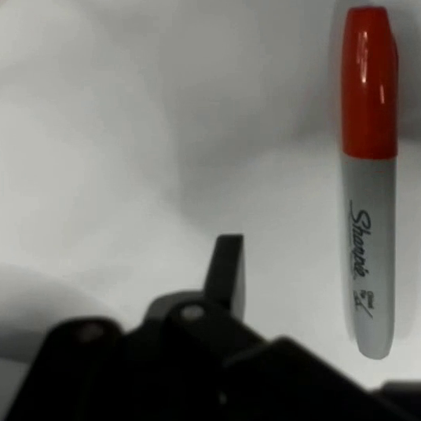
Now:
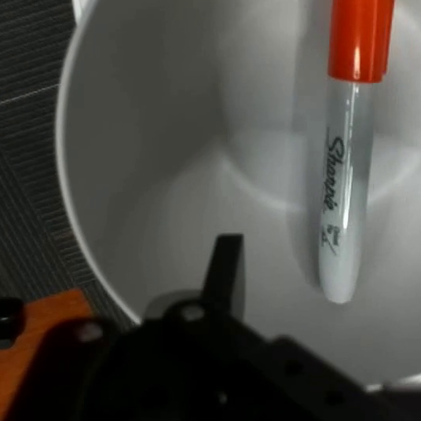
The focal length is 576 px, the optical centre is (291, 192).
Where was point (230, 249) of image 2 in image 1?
on the gripper
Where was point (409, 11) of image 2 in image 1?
out of view
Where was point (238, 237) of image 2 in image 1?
on the gripper
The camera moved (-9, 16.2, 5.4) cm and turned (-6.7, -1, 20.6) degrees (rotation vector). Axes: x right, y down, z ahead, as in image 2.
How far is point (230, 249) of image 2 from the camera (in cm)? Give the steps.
In image 1: it moves with the camera, so can't triangulate
Estimated depth ≈ 14.5 cm
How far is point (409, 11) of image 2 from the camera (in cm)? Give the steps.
In image 1: out of view, so can't triangulate
Estimated depth ≈ 21.2 cm
